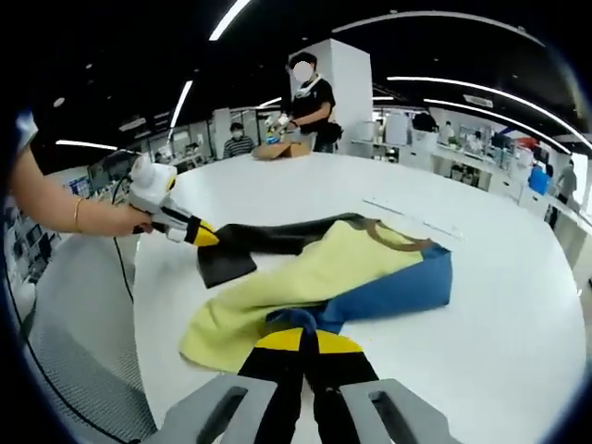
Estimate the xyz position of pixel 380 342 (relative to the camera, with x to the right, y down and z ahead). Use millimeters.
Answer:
(82, 112, 180)

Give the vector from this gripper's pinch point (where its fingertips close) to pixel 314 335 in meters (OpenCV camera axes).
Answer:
(-0.006, -0.001, -0.026)

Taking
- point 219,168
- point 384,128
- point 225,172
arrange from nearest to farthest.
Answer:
point 225,172, point 219,168, point 384,128

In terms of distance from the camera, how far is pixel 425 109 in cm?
410.0

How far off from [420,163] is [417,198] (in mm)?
1868

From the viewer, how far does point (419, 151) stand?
1829 mm

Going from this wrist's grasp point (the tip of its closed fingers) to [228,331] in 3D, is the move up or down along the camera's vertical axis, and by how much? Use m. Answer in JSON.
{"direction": "down", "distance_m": 0.042}

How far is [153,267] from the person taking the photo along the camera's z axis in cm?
31.8

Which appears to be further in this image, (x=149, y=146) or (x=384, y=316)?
(x=149, y=146)

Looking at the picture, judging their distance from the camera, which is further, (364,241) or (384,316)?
(364,241)

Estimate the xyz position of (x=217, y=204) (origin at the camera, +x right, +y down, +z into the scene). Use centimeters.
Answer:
(-27.5, -10.8, 57.3)

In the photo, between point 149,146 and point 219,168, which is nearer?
point 219,168

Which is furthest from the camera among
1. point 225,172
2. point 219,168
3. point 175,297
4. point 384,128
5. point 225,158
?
point 225,158

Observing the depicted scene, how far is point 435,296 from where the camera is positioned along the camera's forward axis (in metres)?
0.206

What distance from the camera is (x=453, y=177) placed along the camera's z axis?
10.699ft

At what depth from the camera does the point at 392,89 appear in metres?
4.025

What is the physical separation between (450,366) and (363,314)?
0.127 m

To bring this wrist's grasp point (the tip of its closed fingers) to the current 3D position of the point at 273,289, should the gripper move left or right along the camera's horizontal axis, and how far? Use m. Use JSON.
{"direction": "left", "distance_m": 0.045}

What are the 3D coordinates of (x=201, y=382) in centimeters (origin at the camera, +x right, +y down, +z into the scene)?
(-11.0, 15.2, 14.5)

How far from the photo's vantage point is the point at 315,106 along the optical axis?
128.8 cm

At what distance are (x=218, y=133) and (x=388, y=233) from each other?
242.33 inches

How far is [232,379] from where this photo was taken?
0.176 ft

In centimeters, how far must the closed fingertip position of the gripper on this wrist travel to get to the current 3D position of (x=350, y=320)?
10.0

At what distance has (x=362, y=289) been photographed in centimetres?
21.3

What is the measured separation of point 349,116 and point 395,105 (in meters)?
3.481

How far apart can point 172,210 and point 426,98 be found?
665.8 cm

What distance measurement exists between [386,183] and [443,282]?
494mm
